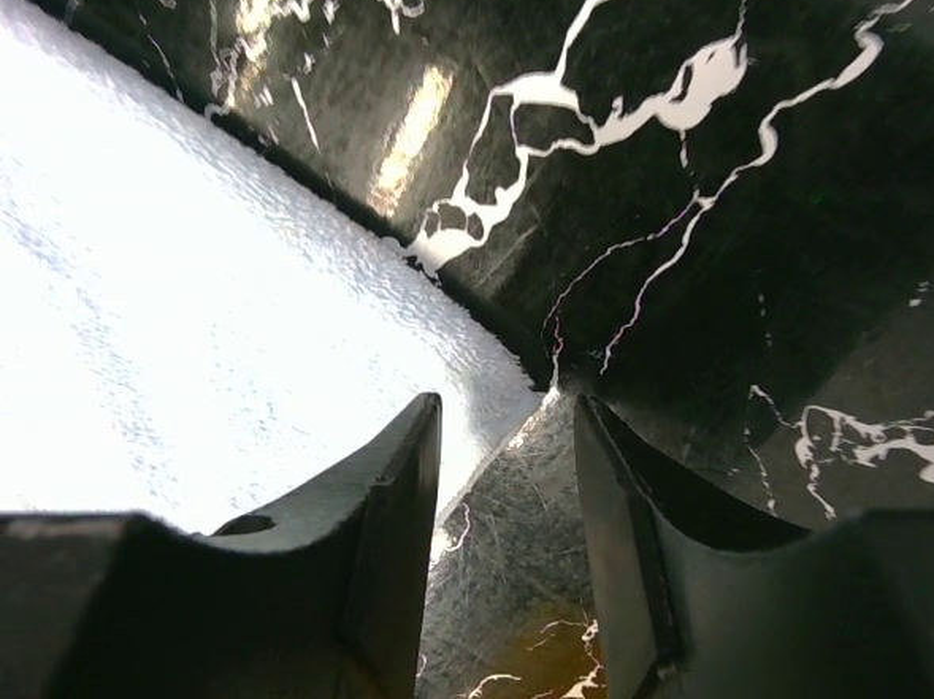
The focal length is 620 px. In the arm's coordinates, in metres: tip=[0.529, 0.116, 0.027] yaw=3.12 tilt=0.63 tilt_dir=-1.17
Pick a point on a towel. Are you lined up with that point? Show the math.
Towel: at (210, 335)
Where the gripper would land, going straight down: (521, 385)
Gap right in the image ~ -0.096 m
Gap up in the image ~ 0.006 m
Image right, in the arm's axes = (cos(yaw), sin(yaw)) = (cos(3.12), sin(3.12)) = (-1.000, 0.022)
Image up, in the arm's axes = (-sin(yaw), cos(yaw)) = (-0.022, -1.000)
Move = gap right * image right + gap up * image up = -0.096 * (-1.000, 0.022) + 0.006 * (-0.022, -1.000) = (0.096, -0.008) m
Target = tip + move = (0.529, 0.116) + (0.096, -0.008) = (0.625, 0.108) m
Length of the move = sqrt(0.096**2 + (-0.008)**2) = 0.096 m
Lined up (within 0.02 m)? 0.096 >= 0.02, so no
